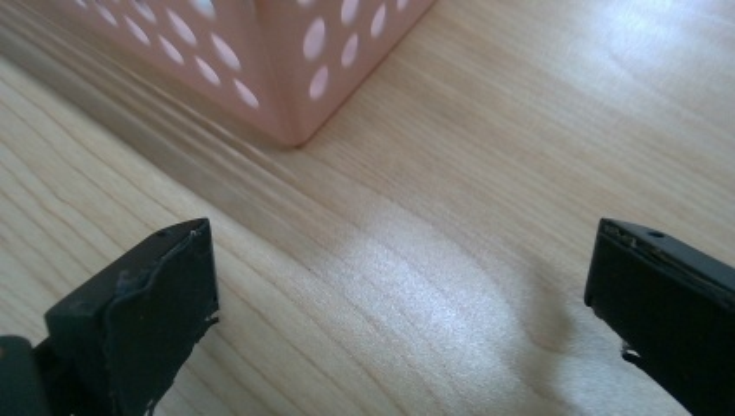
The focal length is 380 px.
Operator: how far away is point 591,160 from the camera in this shot
Use inches. Digits only.
Robot: 4.9
Operator: How much greater is the camera distance to point 527,274 than to point 266,37 in inches? Digits only.
Robot: 1.1
Operator: By how much does the camera's distance to point 227,273 exceed its distance to point 162,304 in inches? Digits only.
Robot: 1.7
Operator: what depth is point 614,380 at
Use inches. Digits only.
Robot: 3.8
Operator: Can you measure point 266,37 to point 614,380 in inches? Digits only.
Robot: 4.7
Operator: How far from the camera would you say point 517,276 is in inches? Digits only.
Robot: 4.3
